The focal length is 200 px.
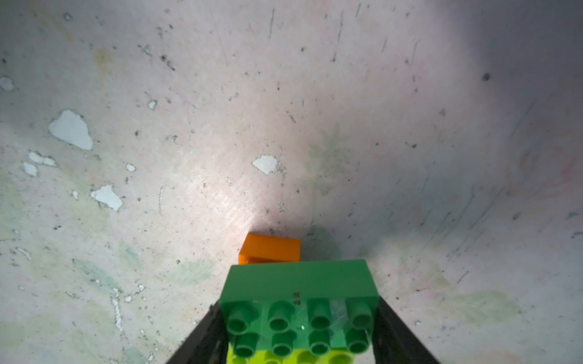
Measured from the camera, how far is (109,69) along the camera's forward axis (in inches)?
3.85

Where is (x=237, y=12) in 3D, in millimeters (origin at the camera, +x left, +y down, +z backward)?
(25, -71, -89)

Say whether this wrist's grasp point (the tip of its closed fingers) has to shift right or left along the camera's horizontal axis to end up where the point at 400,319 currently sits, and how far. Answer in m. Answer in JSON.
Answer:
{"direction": "right", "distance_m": 0.039}

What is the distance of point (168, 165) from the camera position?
0.369 feet

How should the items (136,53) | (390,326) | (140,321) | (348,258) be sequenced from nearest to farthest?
(390,326)
(136,53)
(348,258)
(140,321)

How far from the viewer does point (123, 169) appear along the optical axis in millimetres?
114

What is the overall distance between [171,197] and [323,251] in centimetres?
9.5

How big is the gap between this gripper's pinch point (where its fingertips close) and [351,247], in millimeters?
49

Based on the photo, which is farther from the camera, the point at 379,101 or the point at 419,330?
the point at 419,330

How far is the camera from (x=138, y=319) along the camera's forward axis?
153 mm

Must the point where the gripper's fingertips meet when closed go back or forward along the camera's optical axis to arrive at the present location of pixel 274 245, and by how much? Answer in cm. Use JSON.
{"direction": "forward", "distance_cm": 2.1}

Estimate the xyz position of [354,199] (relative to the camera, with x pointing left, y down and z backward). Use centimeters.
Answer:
(-3.4, 0.6, -11.6)

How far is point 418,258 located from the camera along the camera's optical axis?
0.127m

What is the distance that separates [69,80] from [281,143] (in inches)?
4.23

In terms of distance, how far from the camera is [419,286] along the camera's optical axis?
0.134 metres

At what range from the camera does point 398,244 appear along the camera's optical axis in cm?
12.4

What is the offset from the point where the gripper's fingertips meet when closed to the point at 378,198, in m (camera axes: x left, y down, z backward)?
(-0.047, -0.045, -0.020)

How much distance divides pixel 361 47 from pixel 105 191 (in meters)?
0.155

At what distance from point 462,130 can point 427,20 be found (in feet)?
0.164

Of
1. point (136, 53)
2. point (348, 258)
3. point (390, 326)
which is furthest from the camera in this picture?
point (348, 258)

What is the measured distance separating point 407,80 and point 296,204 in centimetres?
7.9

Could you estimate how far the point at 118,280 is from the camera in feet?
0.461

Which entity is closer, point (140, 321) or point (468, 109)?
point (468, 109)

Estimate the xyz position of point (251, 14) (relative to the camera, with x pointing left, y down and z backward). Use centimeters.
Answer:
(1.8, -7.0, -8.9)

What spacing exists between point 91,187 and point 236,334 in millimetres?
114

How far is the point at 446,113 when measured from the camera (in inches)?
3.90
